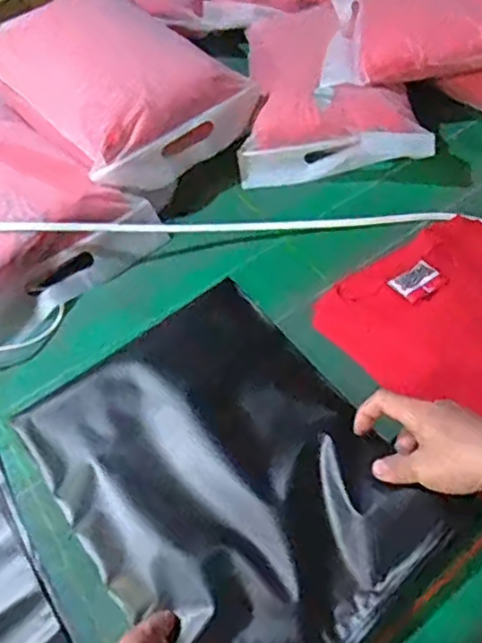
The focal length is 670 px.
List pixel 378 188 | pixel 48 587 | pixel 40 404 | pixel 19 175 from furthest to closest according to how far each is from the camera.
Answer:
pixel 378 188, pixel 19 175, pixel 40 404, pixel 48 587

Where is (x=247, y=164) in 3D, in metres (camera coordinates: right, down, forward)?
(0.008, -0.196, 0.819)

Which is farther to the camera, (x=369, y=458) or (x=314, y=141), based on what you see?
(x=314, y=141)

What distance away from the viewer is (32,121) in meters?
0.84

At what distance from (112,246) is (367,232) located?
288 millimetres

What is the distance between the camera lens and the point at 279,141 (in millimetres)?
804

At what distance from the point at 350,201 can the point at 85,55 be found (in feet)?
1.18

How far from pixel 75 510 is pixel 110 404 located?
0.303 feet

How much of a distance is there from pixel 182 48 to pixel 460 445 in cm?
54.8

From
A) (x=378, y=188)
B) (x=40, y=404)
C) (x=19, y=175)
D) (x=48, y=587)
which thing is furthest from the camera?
(x=378, y=188)

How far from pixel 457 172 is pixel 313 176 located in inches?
7.27

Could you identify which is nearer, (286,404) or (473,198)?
(286,404)

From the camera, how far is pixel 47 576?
0.59 meters

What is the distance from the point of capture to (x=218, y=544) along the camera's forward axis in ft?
1.86

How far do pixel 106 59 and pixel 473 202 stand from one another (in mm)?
479

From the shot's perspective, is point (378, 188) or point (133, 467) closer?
point (133, 467)

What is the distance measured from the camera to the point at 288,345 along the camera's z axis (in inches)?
27.32

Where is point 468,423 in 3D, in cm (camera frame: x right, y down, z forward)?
(17.7, 7.7, 52.8)

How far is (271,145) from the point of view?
0.81 meters

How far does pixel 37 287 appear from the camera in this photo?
0.73 m

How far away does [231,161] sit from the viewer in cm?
81.3

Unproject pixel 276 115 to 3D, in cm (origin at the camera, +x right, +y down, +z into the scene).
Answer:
(4.3, -25.5, 80.5)

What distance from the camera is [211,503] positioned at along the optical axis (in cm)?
58.7
